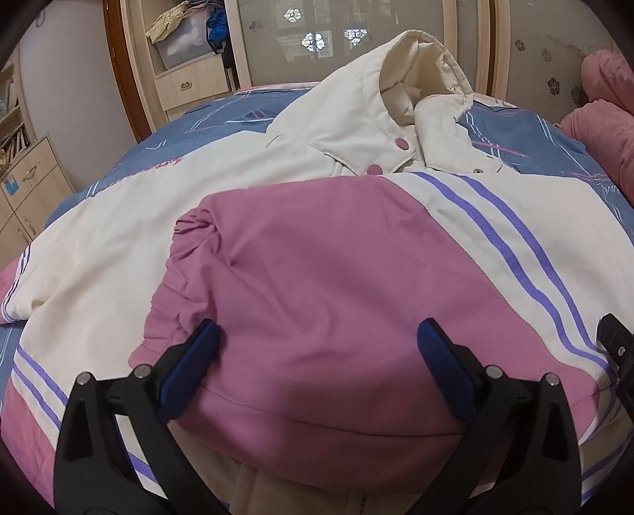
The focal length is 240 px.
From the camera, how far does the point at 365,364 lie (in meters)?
0.095

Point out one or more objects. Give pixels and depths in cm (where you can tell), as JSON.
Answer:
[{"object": "glass-fronted wardrobe", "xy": [384, 22]}, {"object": "pink sleeve", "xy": [317, 277], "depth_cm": 11.6}]

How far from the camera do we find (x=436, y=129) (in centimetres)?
22.3

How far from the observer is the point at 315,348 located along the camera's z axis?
99 mm

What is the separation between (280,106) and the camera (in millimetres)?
409

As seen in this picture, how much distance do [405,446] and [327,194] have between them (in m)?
0.135

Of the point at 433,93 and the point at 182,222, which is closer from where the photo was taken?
the point at 182,222

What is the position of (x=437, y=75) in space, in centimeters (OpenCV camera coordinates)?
(21.1, -30.7, 30.3)

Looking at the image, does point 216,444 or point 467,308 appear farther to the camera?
point 467,308

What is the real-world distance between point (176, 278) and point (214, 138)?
27.0cm

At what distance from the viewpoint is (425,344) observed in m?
0.095

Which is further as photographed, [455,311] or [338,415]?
[455,311]

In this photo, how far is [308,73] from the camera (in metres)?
0.745

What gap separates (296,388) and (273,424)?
0.062 ft

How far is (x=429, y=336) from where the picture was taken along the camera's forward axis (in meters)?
0.093

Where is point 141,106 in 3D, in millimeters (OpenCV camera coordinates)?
(-1435, -1192, 1340)

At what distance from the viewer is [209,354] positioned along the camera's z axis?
95mm

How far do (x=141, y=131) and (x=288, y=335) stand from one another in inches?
92.79
